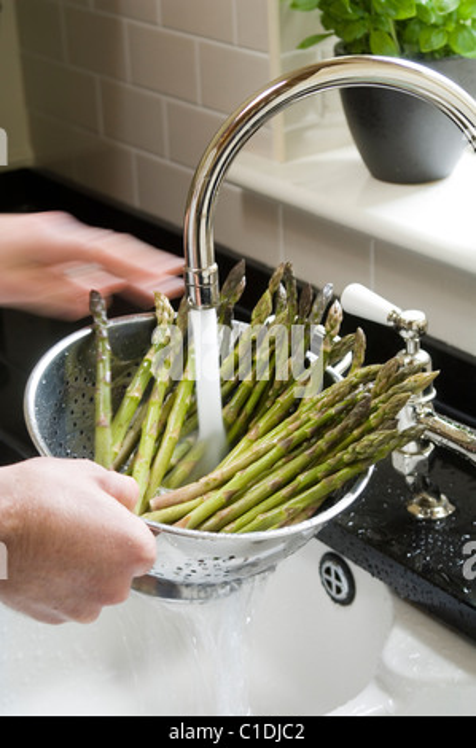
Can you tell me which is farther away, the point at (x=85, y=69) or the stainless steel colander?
The point at (x=85, y=69) is deeper.
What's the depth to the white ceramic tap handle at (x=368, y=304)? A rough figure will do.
1.4 meters.
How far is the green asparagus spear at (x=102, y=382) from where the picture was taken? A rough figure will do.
1.4 meters.
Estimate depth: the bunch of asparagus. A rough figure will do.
1.4 meters, roughly.
